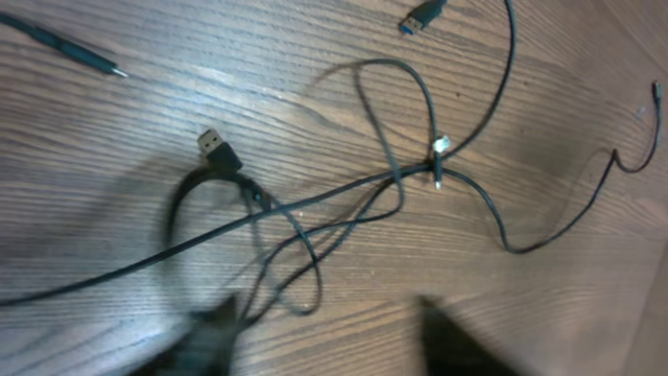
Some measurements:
- the small plug @ (225, 163) actual length (mm): 30
- the small plug @ (225, 163)_width (mm): 16
- range to the small plug @ (225, 163) (mm): 221
